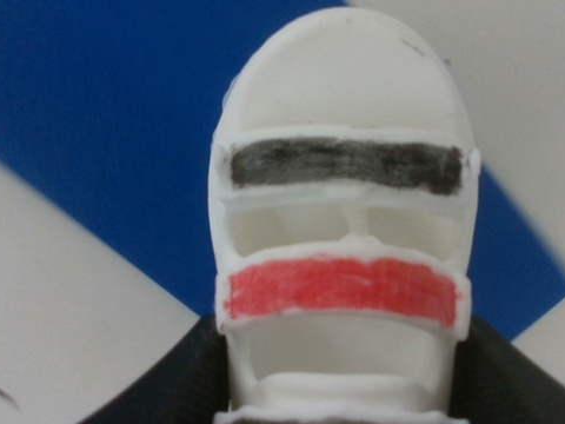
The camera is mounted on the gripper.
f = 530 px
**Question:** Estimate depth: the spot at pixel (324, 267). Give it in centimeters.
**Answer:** It's roughly 8.6 centimeters from the lens.

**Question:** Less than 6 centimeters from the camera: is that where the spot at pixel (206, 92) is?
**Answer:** no

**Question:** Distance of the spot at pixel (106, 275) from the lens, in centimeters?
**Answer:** I'd say 17.4 centimeters.

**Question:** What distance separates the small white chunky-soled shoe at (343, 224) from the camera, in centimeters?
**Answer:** About 9.1 centimeters.

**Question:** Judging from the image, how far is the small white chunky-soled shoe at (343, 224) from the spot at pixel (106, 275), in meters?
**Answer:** Just about 0.108 meters.

